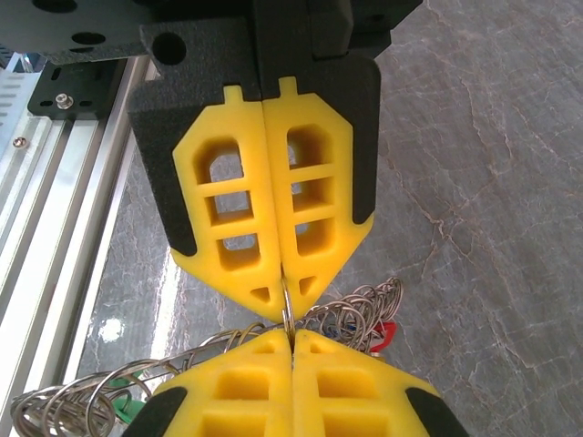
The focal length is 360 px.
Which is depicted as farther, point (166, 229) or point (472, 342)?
point (472, 342)

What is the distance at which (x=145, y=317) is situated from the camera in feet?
0.777

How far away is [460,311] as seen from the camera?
233 mm

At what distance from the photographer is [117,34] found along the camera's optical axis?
0.075 metres

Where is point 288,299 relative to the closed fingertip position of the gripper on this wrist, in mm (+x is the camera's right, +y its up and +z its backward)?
(-2, 12, -3)

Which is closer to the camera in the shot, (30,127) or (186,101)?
(186,101)

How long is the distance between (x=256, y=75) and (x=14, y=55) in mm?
405

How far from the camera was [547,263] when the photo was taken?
245 mm

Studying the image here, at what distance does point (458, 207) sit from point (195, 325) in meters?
0.206

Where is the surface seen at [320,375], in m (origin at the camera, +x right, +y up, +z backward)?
(0.005, -0.031, -0.069)

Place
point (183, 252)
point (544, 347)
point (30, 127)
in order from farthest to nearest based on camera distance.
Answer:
point (30, 127) → point (544, 347) → point (183, 252)

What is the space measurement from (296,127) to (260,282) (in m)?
0.041

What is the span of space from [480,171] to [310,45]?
0.822 ft

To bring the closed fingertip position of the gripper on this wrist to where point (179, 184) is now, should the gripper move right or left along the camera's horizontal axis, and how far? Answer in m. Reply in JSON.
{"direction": "left", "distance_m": 0.026}

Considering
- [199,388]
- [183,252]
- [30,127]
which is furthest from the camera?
[30,127]

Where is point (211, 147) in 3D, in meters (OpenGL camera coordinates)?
(-0.019, 0.015, -0.080)

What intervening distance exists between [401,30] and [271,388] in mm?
374

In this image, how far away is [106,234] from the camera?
0.266 meters

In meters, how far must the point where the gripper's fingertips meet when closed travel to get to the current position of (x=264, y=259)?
0.025

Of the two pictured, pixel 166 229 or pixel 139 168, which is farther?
pixel 139 168

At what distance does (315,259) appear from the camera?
0.095 m

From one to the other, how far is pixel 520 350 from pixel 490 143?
16.0cm

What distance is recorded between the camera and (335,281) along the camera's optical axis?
244 millimetres

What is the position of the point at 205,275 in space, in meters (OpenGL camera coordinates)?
(-0.022, -0.015, -0.089)

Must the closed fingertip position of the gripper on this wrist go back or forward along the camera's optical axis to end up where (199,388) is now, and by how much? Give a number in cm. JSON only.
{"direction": "back", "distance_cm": 2.9}

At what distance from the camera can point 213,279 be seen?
90 millimetres

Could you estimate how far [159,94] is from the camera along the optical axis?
0.232ft
